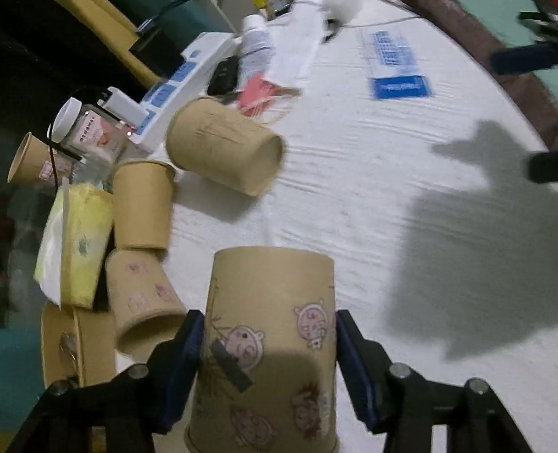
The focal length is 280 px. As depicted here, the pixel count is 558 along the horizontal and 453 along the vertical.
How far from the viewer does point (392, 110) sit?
22.7cm

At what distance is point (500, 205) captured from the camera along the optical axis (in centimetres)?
17.0

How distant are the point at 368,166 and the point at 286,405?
0.631 ft

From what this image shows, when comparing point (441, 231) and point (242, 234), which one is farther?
point (242, 234)

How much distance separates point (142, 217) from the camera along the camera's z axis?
0.803ft

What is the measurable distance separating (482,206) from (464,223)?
0.023 meters

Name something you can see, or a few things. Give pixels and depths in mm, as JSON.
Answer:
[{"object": "white tablecloth", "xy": [362, 188], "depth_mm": 219}, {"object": "power strip", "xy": [187, 69], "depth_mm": 328}, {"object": "yellow tissue pack", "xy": [77, 243], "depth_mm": 240}, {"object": "leaflet", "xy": [394, 69], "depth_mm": 239}, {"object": "jar", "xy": [86, 133], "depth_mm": 313}]

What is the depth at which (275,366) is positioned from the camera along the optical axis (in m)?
0.085

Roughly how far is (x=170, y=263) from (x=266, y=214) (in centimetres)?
11.3

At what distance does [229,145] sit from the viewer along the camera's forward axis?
21.2 cm

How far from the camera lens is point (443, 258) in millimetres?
178

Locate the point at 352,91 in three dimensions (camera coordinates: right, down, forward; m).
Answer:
(0.073, -0.134, 0.249)

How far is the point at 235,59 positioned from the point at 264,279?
12.63 inches

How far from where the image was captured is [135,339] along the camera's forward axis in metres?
0.217

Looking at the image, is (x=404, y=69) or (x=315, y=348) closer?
(x=315, y=348)

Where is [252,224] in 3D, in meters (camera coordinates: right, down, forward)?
(-0.024, -0.001, 0.247)

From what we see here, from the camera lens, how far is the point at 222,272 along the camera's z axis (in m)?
0.106
